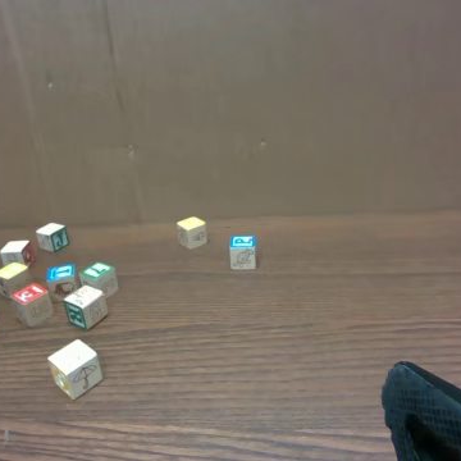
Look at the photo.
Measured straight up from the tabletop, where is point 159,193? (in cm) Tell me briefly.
It's 4.5 cm up.
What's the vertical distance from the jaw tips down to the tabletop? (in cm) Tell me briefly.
The tips are 18.6 cm up.
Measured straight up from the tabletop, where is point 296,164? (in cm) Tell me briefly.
It's 7.7 cm up.
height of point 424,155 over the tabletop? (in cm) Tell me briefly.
Its height is 7.8 cm.
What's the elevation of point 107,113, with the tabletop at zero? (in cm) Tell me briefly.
It's 17.1 cm up.
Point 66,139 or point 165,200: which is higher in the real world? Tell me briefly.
Point 66,139 is higher.
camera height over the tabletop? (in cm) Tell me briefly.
The camera is at 25.7 cm.
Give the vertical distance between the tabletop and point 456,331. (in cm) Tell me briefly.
Its height is 0.0 cm.
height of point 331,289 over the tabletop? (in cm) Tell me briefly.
Its height is 0.0 cm.
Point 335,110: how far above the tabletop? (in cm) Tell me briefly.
It's 14.8 cm up.
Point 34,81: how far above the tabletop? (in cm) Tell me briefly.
Its height is 22.5 cm.
